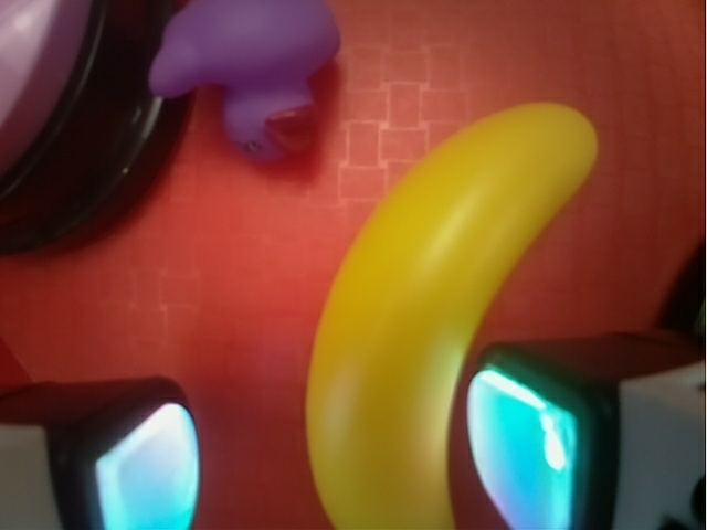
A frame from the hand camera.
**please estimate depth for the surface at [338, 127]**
The camera is 7.6 cm from the surface at [338, 127].

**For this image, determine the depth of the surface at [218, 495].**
That's 7.9 cm.

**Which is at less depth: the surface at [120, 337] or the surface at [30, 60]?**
That would be the surface at [30, 60].

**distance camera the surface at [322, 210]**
About 7.7 cm.

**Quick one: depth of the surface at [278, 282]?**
That's 7.8 cm.

